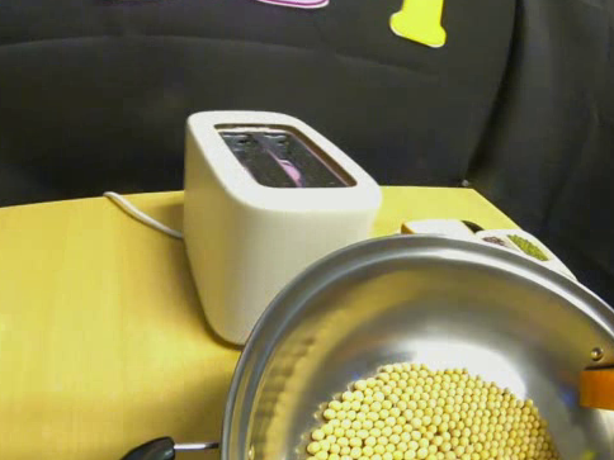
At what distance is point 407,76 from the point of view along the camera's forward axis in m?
0.769

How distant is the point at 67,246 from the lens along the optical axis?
424 millimetres

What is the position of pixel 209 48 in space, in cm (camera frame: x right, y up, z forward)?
(-12.8, 32.9, 57.8)

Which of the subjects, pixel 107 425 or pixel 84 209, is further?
pixel 84 209

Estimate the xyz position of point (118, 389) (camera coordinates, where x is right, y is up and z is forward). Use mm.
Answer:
(-147, -145, 281)

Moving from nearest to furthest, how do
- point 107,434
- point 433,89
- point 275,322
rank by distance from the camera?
point 275,322 → point 107,434 → point 433,89

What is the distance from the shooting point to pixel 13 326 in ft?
0.993

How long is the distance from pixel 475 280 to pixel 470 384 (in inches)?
2.94

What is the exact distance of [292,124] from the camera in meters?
0.417

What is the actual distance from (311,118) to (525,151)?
0.609 m

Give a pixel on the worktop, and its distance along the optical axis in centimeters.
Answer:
(32, 357), 28.0 centimeters

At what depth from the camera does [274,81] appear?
0.662 meters

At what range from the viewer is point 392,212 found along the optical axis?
0.609 metres

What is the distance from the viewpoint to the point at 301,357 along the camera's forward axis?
0.192 m

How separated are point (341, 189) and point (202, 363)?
0.200 metres

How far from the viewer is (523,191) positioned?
992mm

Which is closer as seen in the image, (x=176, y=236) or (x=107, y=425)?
(x=107, y=425)

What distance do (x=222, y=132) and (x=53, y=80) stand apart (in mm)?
328
